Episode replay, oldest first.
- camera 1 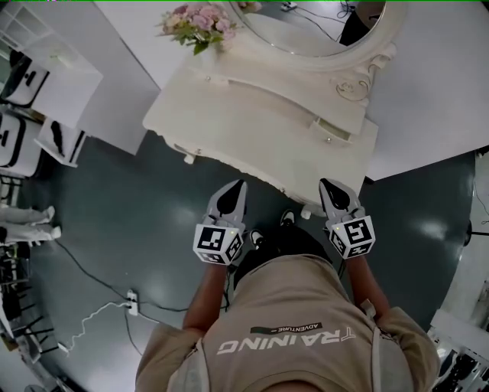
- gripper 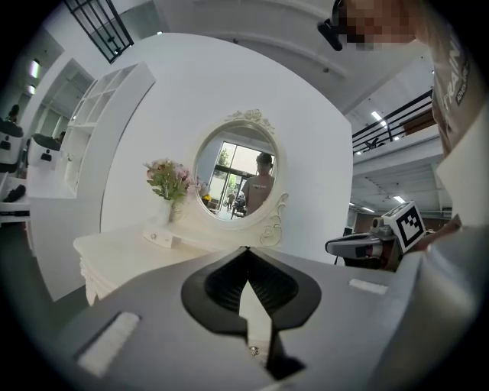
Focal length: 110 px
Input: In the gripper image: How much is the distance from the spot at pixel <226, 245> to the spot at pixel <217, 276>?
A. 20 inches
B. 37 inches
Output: A.
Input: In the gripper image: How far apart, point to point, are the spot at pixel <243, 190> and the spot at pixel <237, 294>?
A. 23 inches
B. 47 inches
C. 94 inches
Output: A.
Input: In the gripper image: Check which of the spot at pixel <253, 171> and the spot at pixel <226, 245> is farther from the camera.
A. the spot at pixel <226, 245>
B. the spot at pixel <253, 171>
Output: B.
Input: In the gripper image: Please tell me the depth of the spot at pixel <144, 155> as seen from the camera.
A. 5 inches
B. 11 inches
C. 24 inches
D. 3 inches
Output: C.
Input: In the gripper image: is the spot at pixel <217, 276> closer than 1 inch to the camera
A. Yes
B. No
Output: B.
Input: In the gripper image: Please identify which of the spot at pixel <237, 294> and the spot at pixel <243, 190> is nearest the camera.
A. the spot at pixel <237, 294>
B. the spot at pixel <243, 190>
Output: A.
